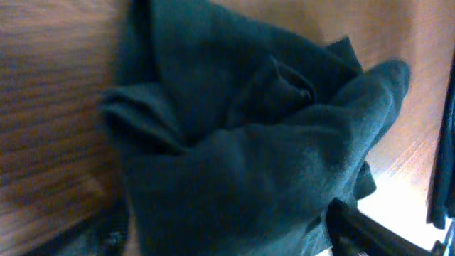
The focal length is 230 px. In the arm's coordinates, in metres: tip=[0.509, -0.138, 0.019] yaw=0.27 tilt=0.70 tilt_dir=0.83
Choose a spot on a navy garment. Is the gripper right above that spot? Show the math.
Navy garment: at (249, 114)
Where the gripper would land: (225, 210)
Gap right in the picture: about 0.028 m
Gap up in the picture: about 0.038 m
Picture right, in the arm's axes = (cos(yaw), sin(yaw)) = (cos(0.27), sin(0.27)) = (0.964, 0.267)
Picture up, in the arm's axes = (-sin(yaw), cos(yaw)) = (-0.267, 0.964)
Move = gap right * picture right + gap up * picture up = 0.028 * (0.964, 0.267) + 0.038 * (-0.267, 0.964) = (0.017, 0.044) m
Goal = tip + move = (0.509, -0.138) + (0.017, 0.044) = (0.526, -0.094) m
Length of the move = sqrt(0.017^2 + 0.044^2) = 0.047 m
Lined up (within 0.02 m)? 0.047 >= 0.02, so no
